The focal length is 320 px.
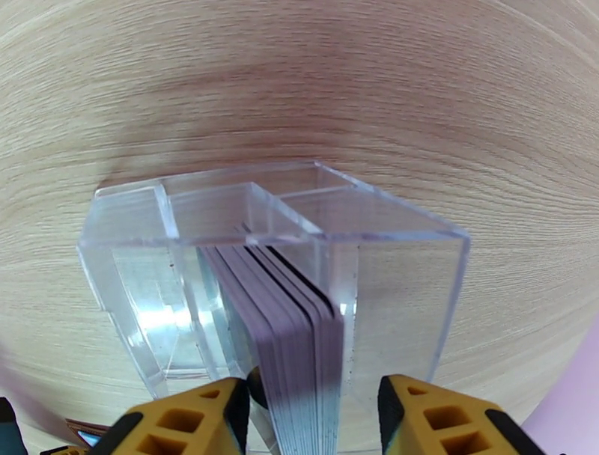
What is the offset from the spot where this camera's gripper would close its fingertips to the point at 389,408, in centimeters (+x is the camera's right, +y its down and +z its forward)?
(2.1, 0.1, -1.1)

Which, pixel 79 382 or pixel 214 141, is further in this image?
pixel 79 382

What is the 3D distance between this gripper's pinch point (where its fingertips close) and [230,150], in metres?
0.087

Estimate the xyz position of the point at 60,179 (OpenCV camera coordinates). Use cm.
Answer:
(-10.6, -2.3, 9.8)

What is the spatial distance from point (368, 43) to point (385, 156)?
46mm

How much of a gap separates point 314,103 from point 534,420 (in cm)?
61.4

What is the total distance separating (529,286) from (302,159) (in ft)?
0.586

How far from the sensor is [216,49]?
0.304ft

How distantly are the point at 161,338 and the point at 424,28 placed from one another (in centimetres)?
18.3

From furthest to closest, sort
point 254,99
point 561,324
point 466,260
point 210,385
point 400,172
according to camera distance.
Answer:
1. point 561,324
2. point 466,260
3. point 400,172
4. point 254,99
5. point 210,385

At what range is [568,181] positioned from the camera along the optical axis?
0.145 metres

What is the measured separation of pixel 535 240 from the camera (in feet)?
0.519

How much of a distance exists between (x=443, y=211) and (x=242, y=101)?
9.9 centimetres

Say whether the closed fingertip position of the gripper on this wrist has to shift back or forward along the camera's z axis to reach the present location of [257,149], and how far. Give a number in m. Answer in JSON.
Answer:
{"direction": "forward", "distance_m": 0.022}

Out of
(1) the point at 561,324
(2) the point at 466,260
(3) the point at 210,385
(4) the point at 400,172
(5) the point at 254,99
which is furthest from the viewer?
(1) the point at 561,324

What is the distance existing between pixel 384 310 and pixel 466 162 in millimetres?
81

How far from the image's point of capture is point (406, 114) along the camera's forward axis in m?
0.115

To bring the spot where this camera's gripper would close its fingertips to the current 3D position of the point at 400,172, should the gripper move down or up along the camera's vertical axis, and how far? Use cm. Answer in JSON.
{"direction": "up", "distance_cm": 7.5}

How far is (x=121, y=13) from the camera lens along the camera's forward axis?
7.7cm

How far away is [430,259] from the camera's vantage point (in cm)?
14.5

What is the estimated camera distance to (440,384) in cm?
19.9

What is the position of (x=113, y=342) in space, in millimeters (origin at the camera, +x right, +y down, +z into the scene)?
(-105, 57, 136)

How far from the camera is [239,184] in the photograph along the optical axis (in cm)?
11.4

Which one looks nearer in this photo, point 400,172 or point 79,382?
point 400,172

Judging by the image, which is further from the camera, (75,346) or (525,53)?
(75,346)

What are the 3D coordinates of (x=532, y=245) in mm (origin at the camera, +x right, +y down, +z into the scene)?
(140, 6, 159)

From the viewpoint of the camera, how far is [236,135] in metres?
0.108
